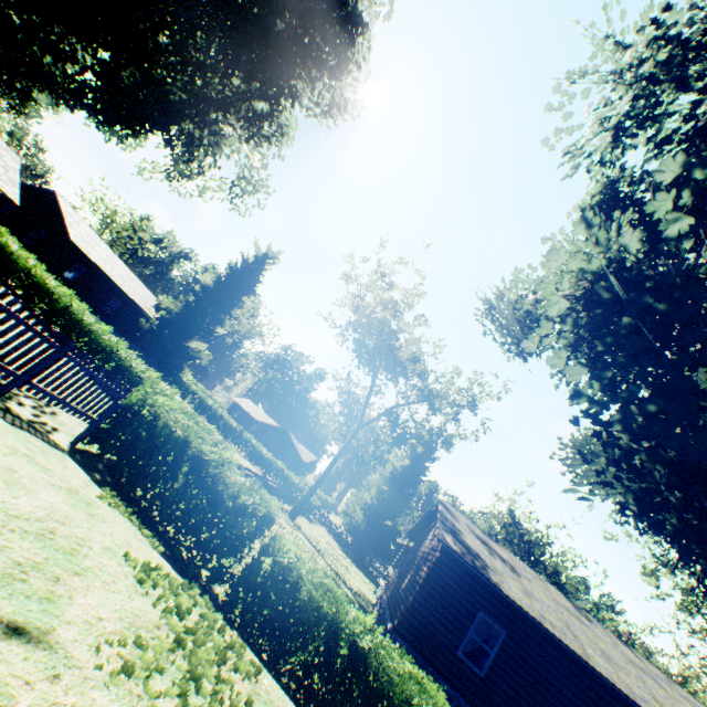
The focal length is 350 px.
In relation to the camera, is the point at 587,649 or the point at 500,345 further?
the point at 500,345

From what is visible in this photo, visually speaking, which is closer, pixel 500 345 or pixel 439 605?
pixel 439 605

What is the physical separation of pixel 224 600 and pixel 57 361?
233 inches

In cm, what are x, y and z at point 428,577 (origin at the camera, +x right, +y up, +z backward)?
(280, -841, -1330)

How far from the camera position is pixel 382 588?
21438 mm

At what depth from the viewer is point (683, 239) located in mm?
7270

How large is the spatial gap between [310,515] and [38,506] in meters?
39.3

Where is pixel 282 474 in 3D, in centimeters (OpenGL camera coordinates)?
(-789, -1340, -3916)

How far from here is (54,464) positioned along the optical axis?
597cm

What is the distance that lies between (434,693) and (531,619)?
7.35 m

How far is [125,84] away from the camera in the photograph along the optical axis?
60.8ft

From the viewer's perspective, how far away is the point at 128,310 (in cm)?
3666

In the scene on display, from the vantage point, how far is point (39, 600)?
2.27 m

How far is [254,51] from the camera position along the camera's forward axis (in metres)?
13.6

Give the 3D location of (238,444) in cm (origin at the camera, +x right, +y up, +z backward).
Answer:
(-1338, -1056, -4097)

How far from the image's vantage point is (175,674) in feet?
8.67

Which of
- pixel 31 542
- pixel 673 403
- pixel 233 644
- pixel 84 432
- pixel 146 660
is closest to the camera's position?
pixel 146 660

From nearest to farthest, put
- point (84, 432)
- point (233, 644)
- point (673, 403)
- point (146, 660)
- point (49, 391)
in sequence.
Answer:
point (146, 660), point (233, 644), point (673, 403), point (49, 391), point (84, 432)

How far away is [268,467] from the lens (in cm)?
3962

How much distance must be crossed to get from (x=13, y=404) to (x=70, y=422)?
1.81 m

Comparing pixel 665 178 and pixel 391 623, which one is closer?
pixel 665 178

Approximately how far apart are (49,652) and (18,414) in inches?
278

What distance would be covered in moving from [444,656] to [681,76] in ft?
62.5
